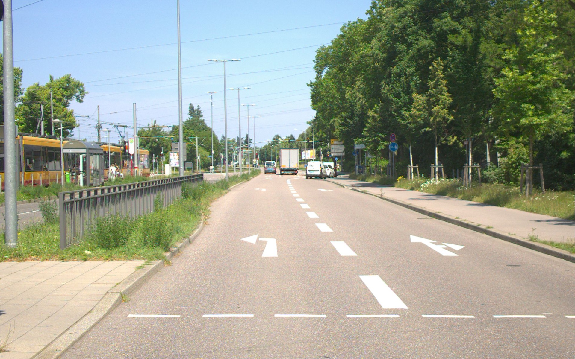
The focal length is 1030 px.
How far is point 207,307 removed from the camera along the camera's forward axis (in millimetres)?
10629

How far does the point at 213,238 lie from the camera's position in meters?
20.1

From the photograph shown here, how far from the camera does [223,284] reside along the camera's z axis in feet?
41.4

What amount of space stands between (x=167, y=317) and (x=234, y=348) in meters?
1.81

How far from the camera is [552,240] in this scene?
18.3 m

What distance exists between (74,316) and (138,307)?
1.03 m

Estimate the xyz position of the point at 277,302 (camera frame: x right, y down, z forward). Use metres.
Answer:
(-0.09, 1.35, 11.01)

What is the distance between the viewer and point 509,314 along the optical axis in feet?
33.5

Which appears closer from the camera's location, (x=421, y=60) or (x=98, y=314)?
(x=98, y=314)

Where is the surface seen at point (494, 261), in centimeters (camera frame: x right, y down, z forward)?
(319, 130, 1568)

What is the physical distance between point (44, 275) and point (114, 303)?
8.38 feet

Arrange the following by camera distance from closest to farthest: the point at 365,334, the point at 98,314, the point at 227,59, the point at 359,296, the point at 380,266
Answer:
the point at 365,334 < the point at 98,314 < the point at 359,296 < the point at 380,266 < the point at 227,59

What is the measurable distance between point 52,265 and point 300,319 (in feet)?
17.4

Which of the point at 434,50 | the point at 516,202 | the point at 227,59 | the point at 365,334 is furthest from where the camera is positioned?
the point at 227,59

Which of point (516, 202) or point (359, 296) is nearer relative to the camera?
point (359, 296)

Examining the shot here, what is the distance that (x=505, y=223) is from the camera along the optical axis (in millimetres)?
23339

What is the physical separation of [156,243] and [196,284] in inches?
124

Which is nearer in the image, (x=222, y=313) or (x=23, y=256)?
(x=222, y=313)

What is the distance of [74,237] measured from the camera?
17.7 m

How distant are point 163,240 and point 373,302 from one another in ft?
18.4

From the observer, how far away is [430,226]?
2475 centimetres

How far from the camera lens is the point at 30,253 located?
14834 millimetres

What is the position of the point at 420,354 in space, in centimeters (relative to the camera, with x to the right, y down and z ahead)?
(107, 141, 819)
